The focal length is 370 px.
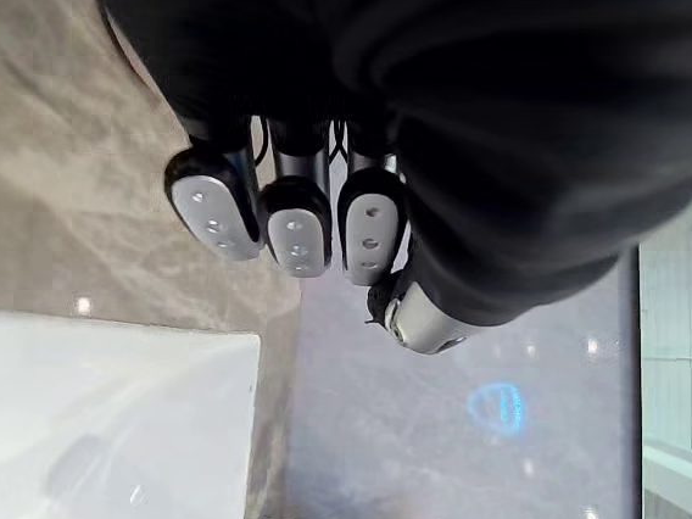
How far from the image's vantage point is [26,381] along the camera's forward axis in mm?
113

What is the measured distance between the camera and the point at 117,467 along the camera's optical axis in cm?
15.1

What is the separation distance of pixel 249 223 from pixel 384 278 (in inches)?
1.84

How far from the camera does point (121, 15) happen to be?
0.060 meters

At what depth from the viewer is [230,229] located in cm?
10.9

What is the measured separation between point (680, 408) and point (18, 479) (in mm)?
375

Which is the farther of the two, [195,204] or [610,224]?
[195,204]

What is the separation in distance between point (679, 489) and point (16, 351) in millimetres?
382

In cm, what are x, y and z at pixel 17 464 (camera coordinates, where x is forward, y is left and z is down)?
(11.5, 10.6, 6.6)

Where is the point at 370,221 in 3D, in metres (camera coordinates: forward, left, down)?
(0.099, -0.007, -0.010)

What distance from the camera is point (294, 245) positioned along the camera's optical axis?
0.111 meters

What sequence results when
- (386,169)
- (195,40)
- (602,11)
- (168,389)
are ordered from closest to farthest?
(602,11), (195,40), (386,169), (168,389)

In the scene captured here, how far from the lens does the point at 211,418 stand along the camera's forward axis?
0.704 ft

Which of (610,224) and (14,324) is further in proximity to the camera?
(14,324)

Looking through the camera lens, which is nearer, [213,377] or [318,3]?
[318,3]

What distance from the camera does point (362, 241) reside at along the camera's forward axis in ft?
0.350

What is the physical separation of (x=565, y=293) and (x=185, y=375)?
18.3 centimetres

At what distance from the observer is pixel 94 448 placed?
0.141 m

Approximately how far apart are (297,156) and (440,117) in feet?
0.194

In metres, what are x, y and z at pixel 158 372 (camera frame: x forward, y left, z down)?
(0.172, 0.088, 0.053)

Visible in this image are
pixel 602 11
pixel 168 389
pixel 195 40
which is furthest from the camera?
pixel 168 389

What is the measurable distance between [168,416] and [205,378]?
1.01 inches

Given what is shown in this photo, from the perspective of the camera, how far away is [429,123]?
0.053 meters
